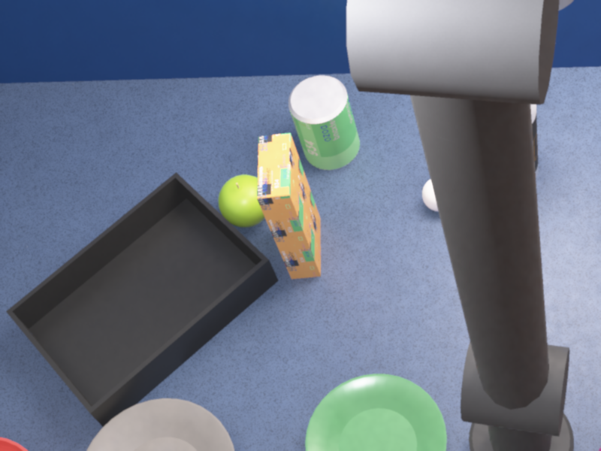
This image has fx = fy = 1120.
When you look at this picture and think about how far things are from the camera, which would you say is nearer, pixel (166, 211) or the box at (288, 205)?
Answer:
the box at (288, 205)
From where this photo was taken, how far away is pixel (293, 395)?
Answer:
1.30 m
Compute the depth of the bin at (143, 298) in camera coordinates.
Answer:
1.40 m
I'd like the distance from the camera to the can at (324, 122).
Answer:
1.36 m
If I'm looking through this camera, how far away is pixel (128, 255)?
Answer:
1.44 m
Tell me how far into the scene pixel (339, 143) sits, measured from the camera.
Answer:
1.40 m
